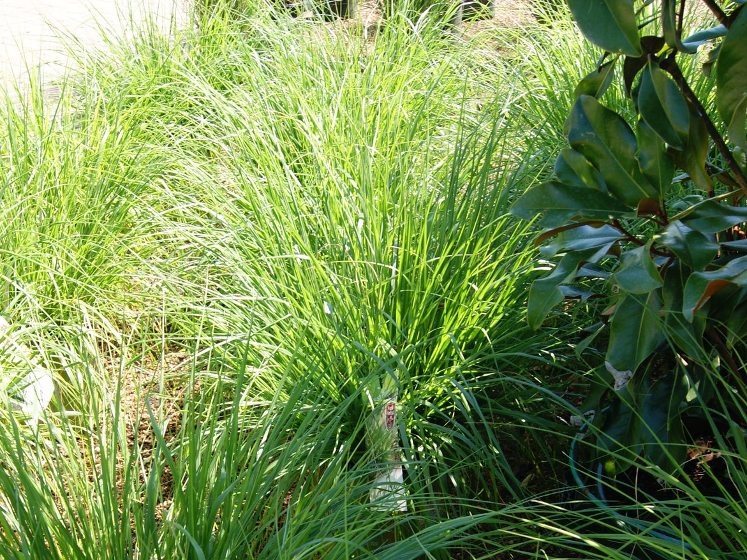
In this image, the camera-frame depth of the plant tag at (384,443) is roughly 5.6 feet.
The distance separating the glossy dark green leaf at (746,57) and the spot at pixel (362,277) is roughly 1.8 feet.
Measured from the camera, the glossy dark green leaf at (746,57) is 5.0 feet away.
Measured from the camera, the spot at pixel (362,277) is 6.1 feet away.
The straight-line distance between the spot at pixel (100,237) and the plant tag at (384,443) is 1.9 feet.
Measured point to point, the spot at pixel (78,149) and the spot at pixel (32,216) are 0.6 feet apart.
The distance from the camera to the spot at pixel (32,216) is 6.6 feet.
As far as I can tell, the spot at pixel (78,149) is 7.0 feet from the camera.
